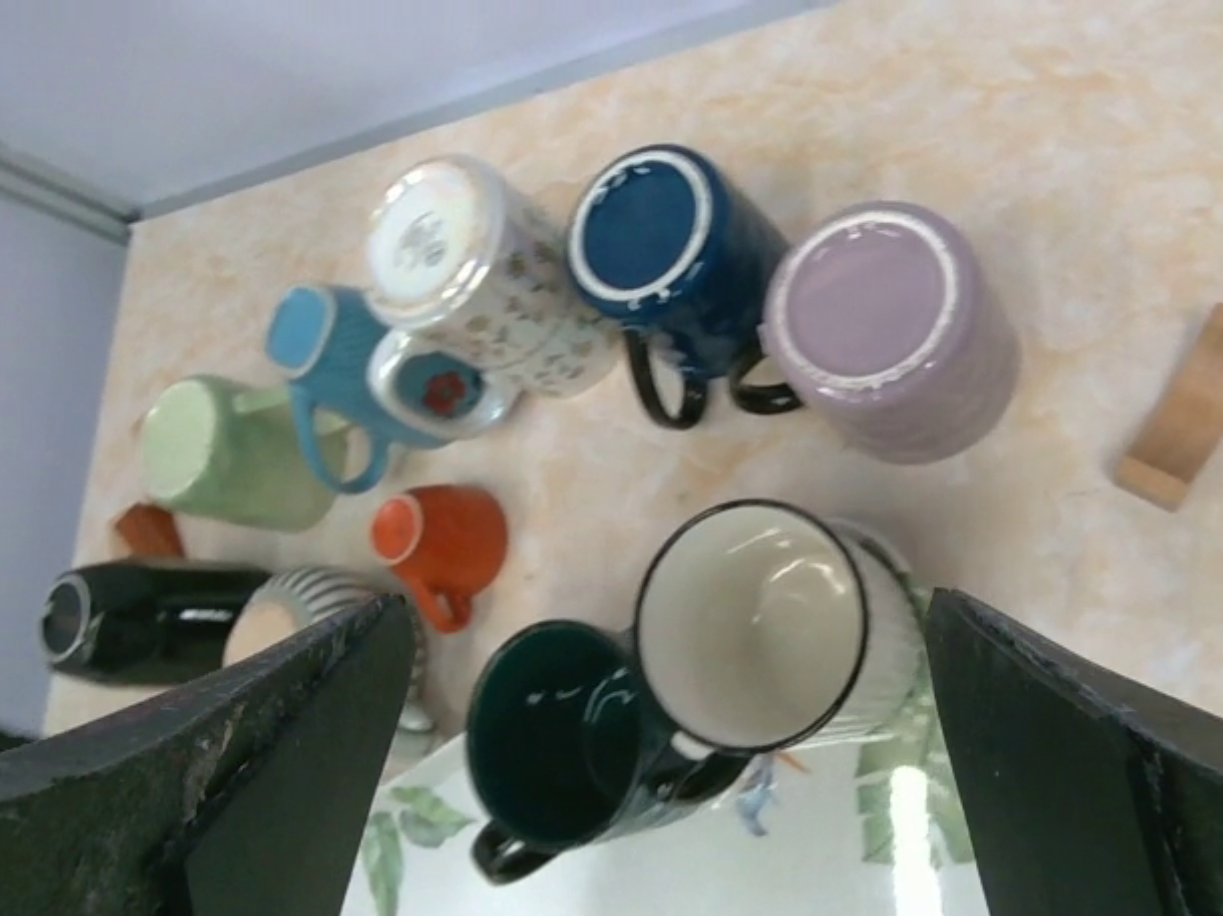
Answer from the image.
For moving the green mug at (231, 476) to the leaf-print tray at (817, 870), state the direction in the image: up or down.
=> down
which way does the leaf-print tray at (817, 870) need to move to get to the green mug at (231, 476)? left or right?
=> left
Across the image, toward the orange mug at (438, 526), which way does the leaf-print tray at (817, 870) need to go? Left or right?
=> left
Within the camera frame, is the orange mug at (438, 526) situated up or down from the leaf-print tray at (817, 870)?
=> up
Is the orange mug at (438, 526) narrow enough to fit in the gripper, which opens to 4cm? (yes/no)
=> no
